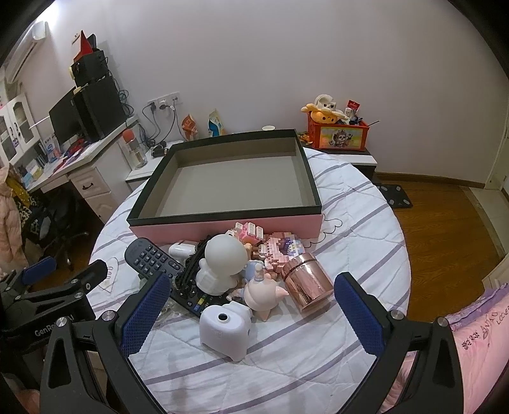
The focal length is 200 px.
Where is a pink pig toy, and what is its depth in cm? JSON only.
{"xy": [262, 293], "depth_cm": 19.0}
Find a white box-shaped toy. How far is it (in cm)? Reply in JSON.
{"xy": [224, 328], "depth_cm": 15.4}
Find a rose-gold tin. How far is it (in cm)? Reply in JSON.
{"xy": [305, 282], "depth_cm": 18.4}
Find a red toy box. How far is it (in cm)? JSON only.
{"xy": [337, 134], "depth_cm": 90.9}
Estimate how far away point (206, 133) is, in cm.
120.1
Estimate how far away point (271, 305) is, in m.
0.189
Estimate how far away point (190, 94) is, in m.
0.995
